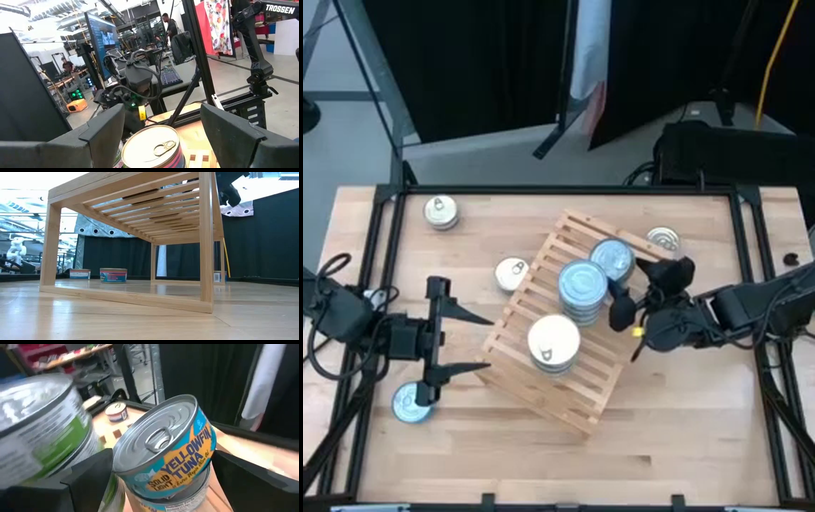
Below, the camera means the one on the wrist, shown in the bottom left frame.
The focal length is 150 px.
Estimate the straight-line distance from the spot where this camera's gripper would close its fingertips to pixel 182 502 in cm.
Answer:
4.1

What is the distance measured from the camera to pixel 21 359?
2742mm

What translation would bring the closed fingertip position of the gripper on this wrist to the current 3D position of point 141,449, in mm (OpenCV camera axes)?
(-18, -1, 16)

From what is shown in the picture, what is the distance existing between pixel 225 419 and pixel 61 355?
3275 mm

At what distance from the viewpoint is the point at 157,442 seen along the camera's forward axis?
0.118 meters

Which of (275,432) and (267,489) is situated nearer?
(267,489)

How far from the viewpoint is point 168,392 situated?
151.3 centimetres

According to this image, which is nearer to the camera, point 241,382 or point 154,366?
point 241,382

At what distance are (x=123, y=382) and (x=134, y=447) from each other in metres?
3.029

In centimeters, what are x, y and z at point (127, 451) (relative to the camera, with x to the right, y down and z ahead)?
(-2.0, 2.1, 13.4)

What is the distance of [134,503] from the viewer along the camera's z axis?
0.505ft

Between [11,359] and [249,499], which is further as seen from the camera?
[11,359]

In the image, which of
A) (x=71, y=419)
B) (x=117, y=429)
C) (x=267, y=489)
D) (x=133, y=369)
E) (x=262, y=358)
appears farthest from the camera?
(x=133, y=369)

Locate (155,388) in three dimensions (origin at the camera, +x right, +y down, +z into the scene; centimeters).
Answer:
(5.2, -41.6, 155.1)

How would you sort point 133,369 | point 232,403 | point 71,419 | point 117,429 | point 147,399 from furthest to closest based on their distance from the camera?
1. point 133,369
2. point 147,399
3. point 232,403
4. point 117,429
5. point 71,419

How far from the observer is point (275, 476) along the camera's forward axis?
2.73 inches

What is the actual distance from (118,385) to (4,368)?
1.989 meters

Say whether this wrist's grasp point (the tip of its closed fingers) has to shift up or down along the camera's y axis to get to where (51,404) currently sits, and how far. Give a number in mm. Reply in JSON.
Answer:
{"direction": "up", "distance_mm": 31}

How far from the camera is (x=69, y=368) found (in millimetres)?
2998

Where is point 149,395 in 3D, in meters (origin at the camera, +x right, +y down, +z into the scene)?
(-0.017, -0.543, 2.487)

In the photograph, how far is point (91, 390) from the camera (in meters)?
2.038

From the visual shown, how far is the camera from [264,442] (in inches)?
15.24

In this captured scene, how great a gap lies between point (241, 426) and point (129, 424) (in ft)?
3.835

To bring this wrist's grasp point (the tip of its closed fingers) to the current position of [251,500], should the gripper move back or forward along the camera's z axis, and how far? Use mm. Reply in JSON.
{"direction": "back", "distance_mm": 37}

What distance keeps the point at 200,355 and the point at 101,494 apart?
130.3cm

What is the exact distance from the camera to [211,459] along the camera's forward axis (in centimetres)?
10.5

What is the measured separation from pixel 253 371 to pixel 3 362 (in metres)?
3.700
